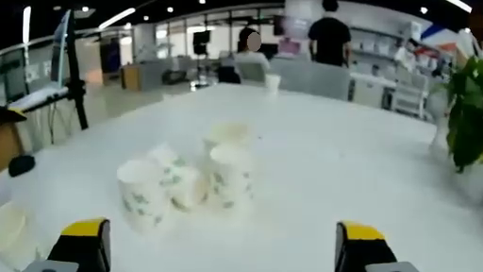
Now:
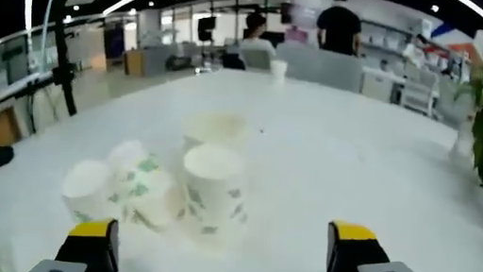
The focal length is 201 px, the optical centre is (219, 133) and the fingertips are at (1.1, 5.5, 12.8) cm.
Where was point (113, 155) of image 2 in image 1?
[150, 155]
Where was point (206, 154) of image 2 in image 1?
[225, 151]
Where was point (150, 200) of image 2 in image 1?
[183, 188]
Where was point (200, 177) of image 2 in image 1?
[225, 164]
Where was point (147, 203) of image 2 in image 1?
[181, 190]
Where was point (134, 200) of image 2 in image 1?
[171, 188]
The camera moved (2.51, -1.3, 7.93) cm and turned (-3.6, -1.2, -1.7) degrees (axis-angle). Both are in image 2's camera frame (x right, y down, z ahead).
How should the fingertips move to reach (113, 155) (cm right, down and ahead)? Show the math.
Match in image 1: (150, 155)
Lens distortion: too large to triangulate
Depth by eye ≈ 21.0 cm
Right of the camera ≈ -12.3 cm
Down from the camera ≈ 2.5 cm
From the fingertips = (right, down, depth) - fingertips = (-12.3, 2.5, 21.0) - (1.1, 5.5, 12.8) = (-13.4, -3.0, 8.2) cm
Would the fingertips close on that exact spot? no
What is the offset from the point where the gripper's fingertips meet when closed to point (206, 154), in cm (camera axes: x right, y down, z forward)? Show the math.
Match in image 1: (225, 151)
Lens distortion: small
Corrected for the turn = (225, 151) rotated by (3.6, 1.2, 1.7) degrees = (229, 139)
Parallax in x = 229 - 206 = 23 px
Pixels from centre = 229 - 219 = 10 px
Depth = (focal length × move right - pixels from centre × move ahead) / parallax = (201 × 2.51 - 10 × 7.93) / 23 = (504.51 - 79.3) / 23 = 425.21 / 23 = 18.5 cm
Right of the camera = (x - centre x) × depth / focal length = (206 - 219) × 18.5 / 201 = -1.2 cm
Down from the camera = (y - centre y) × depth / focal length = (154 - 133) × 18.5 / 201 = 1.9 cm
From the fingertips = (right, down, depth) - fingertips = (-1.2, 1.9, 18.5) - (1.1, 5.5, 12.8) = (-2.3, -3.6, 5.7) cm
Would the fingertips close on that exact spot? no
